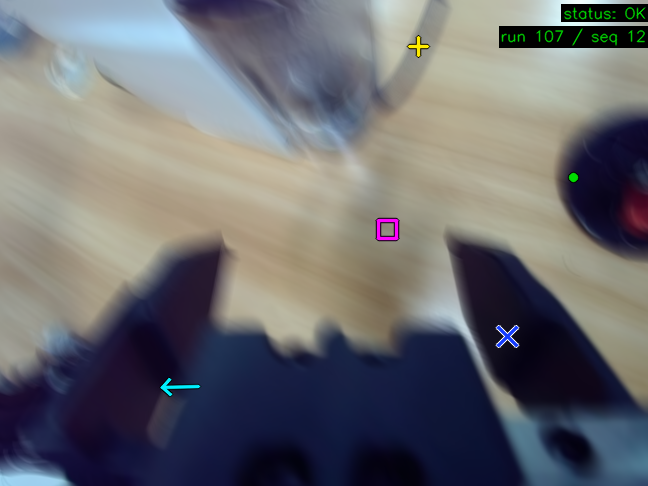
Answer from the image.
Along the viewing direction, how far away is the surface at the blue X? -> 82 millimetres
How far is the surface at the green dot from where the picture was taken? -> 228 millimetres
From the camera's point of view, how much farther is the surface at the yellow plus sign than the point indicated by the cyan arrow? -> 184 millimetres
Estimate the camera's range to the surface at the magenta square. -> 266 millimetres
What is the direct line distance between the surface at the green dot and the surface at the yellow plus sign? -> 171 millimetres
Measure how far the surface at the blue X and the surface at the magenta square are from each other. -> 189 millimetres
